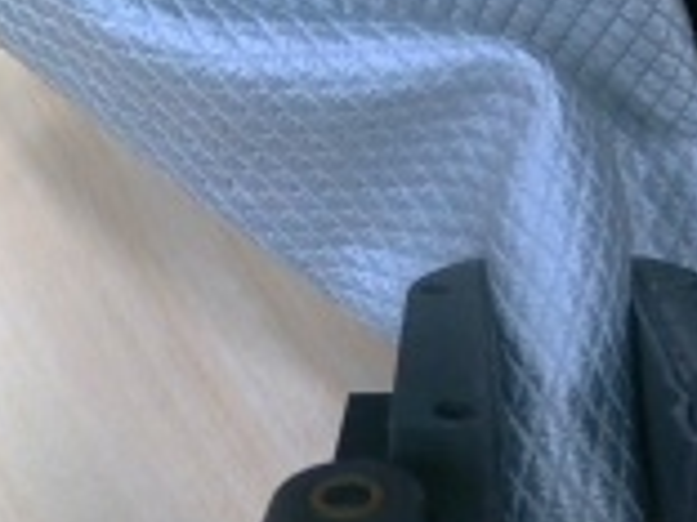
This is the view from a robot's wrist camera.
The spot at pixel (x=127, y=265) sits 15.5 centimeters from the camera.
Of the spot at pixel (x=314, y=345) and the spot at pixel (x=551, y=377), the shallower in depth is the spot at pixel (x=551, y=377).
In camera coordinates, the spot at pixel (x=408, y=261) has a depth of 10.5 centimeters.
